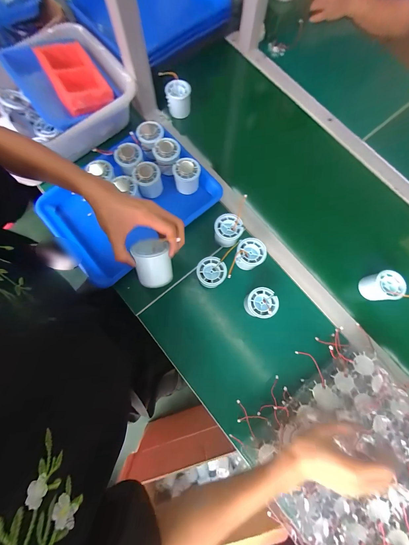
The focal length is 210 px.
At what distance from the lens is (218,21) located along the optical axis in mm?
558

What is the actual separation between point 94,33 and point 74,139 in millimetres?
266

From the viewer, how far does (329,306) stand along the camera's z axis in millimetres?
438

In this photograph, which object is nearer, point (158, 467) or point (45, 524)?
point (45, 524)

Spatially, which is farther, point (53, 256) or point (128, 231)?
point (53, 256)

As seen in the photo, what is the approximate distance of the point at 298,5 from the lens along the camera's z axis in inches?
22.79

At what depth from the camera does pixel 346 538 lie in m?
0.32

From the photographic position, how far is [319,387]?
1.235 ft

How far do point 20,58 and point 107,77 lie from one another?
16.6 cm

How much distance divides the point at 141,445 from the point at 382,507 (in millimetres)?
749

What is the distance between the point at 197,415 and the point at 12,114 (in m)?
1.15

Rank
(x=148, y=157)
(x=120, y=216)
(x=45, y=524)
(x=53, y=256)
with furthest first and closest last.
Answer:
(x=148, y=157)
(x=53, y=256)
(x=120, y=216)
(x=45, y=524)

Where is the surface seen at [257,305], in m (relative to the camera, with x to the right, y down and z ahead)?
(0.102, 0.062, 0.406)

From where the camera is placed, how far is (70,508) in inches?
7.35

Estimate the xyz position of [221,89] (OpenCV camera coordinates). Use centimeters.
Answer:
(5.3, -56.2, 65.0)

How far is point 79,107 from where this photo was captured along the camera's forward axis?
0.43 metres

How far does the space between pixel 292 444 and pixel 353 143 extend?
0.67m

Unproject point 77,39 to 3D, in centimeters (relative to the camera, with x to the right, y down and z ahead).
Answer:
(-28.1, -51.5, 46.8)

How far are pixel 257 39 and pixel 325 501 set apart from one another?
3.442 feet

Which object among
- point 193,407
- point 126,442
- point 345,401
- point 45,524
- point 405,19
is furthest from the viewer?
point 193,407

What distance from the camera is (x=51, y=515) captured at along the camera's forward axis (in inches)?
6.81

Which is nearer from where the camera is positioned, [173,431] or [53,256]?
[53,256]

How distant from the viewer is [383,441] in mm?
354
